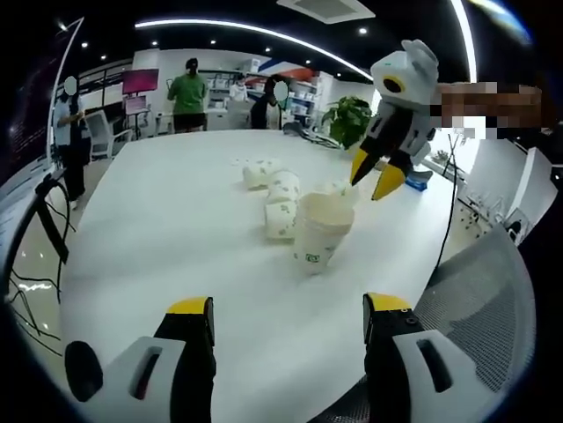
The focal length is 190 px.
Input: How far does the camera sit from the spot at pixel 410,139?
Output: 17.4 cm
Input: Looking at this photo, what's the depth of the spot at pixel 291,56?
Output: 387.5 cm
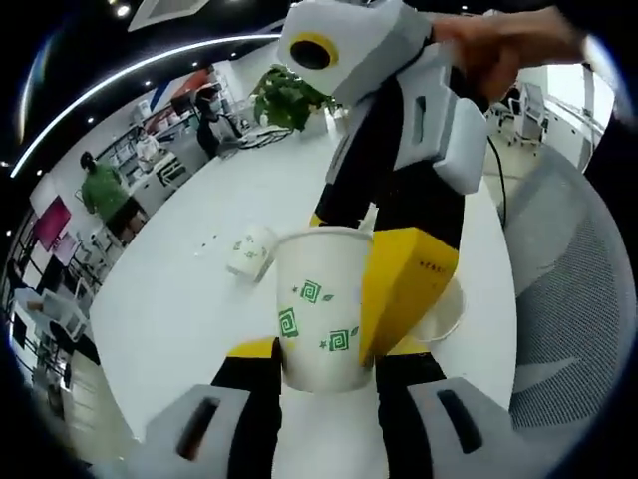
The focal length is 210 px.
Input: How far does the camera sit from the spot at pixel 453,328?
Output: 12.7 cm
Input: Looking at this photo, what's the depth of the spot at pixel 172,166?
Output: 198.3 cm
